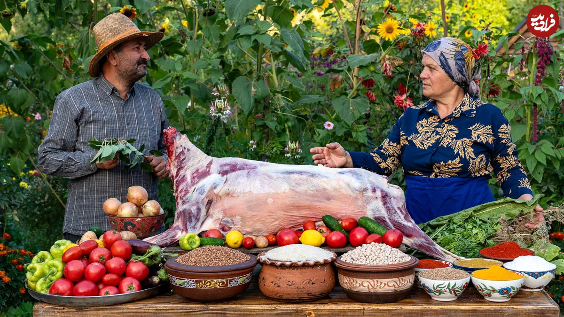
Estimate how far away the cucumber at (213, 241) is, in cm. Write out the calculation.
Edge pixels: (200, 241), (224, 241)
True size: about 13.6 cm
Apparent size = 224 - 200 = 24 px
Focal length: about 560 px
Distance from the camera = focal length * true size / apparent size = 560 * 13.6 / 24 = 317.3 cm
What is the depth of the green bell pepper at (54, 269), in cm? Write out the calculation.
Edge pixels: (54, 258), (54, 280)
True size: about 10.5 cm
Apparent size = 280 - 258 = 22 px
Distance from the camera = focal length * true size / apparent size = 560 * 10.5 / 22 = 267.3 cm
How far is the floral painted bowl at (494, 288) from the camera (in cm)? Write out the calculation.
Edge pixels: (471, 280), (524, 279)
True size: about 24.4 cm
Apparent size = sqrt((524 - 471)^2 + (280 - 279)^2) = 53 px
Distance from the camera = focal length * true size / apparent size = 560 * 24.4 / 53 = 257.8 cm
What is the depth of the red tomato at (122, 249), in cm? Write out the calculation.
Edge pixels: (109, 250), (132, 250)
True size: about 11.0 cm
Apparent size = 132 - 109 = 23 px
Distance from the camera = focal length * true size / apparent size = 560 * 11.0 / 23 = 267.8 cm
